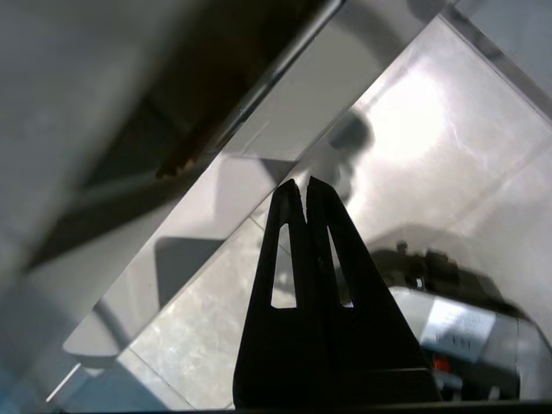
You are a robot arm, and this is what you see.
> Can I get the width of the white label, in inches? Answer in JSON.
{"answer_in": 4.2}
> How far into the scene is the white label, counting from the camera, in inches? Answer in JSON.
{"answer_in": 26.0}
